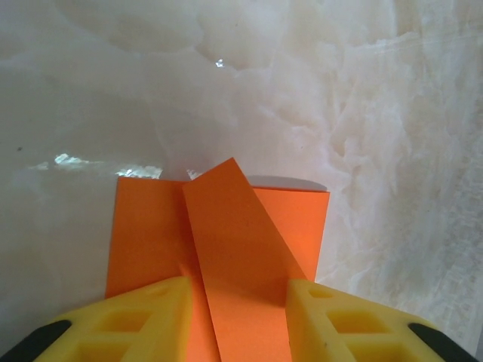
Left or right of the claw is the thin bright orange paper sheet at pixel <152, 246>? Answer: Left.
